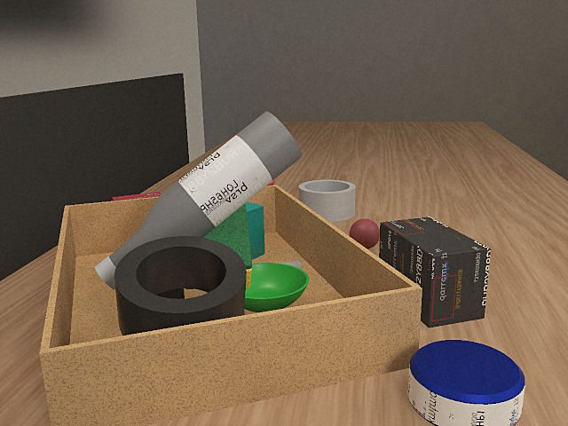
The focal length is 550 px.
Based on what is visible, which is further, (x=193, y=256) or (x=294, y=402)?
(x=193, y=256)

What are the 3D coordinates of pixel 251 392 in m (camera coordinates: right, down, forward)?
(-0.026, 0.143, 0.439)

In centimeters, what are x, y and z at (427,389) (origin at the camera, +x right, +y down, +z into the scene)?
(10.5, 12.9, 40.4)

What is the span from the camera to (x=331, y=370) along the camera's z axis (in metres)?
0.459

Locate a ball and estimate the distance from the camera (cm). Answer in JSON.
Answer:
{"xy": [365, 232], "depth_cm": 74.8}

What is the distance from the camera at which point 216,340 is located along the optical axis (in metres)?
0.417

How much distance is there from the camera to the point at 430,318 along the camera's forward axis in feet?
1.803

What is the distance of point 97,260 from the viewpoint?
2.435 ft

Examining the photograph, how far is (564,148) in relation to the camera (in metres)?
2.621

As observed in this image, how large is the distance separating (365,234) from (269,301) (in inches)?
9.35

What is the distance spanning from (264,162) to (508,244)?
42.3 cm

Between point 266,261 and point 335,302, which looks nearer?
point 335,302

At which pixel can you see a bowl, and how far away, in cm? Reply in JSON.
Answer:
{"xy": [274, 285], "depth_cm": 63.4}

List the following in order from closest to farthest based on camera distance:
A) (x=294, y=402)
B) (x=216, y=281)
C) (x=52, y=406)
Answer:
(x=52, y=406) → (x=294, y=402) → (x=216, y=281)

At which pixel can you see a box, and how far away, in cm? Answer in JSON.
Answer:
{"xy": [438, 268], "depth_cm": 53.6}

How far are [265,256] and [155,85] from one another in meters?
1.321

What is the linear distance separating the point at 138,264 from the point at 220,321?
0.340 ft

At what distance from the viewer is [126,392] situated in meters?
0.405

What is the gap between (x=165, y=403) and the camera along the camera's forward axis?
0.417 metres

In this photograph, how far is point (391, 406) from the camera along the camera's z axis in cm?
43.3
